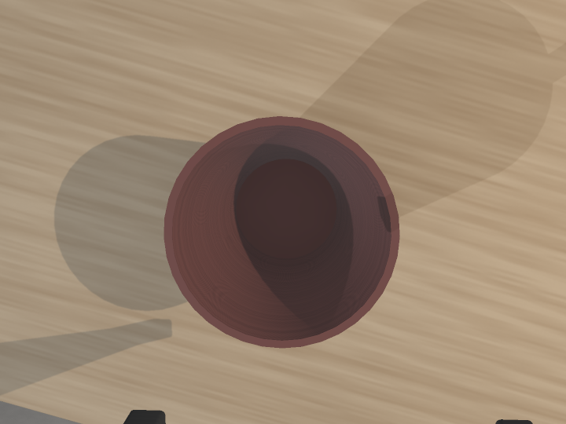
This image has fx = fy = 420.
| the cup at column 281, row 232 distance to camera | 22.4 centimetres |
| the spot at column 452, row 356 distance to camera | 23.4 centimetres |
| the spot at column 126, row 370 distance to camera | 24.3 centimetres |
